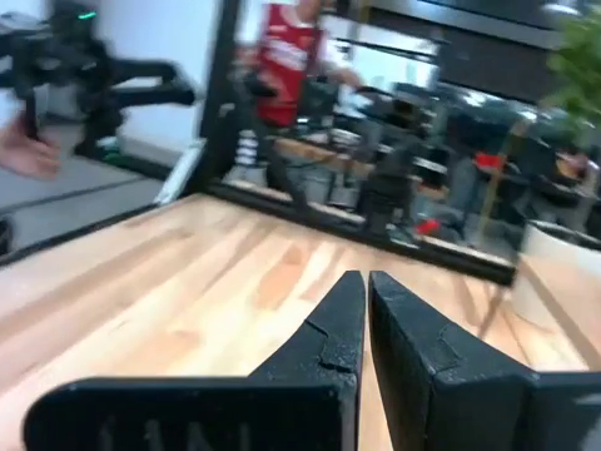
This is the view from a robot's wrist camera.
### What's the depth to pixel column 572, row 99?
Roughly 21.3 inches.

### What's the depth to pixel column 388, row 264?
Roughly 28.4 inches.

### What's the depth to pixel column 595, row 60?
Roughly 20.4 inches.

### What's the depth to pixel column 352, row 337?
Roughly 2.7 inches.

### What's the depth to pixel column 109, row 261?
Roughly 19.8 inches.

